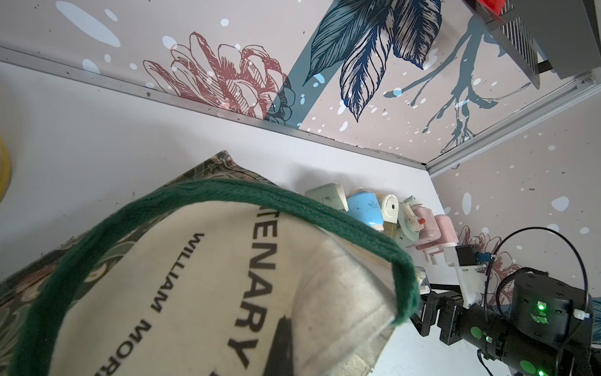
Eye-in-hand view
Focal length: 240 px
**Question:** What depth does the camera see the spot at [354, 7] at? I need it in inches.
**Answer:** 14.4 inches

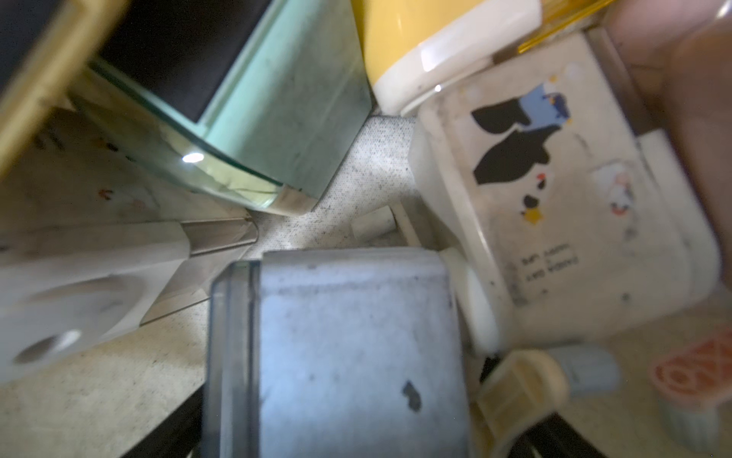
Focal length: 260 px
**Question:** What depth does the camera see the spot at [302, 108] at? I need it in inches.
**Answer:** 3.0 inches

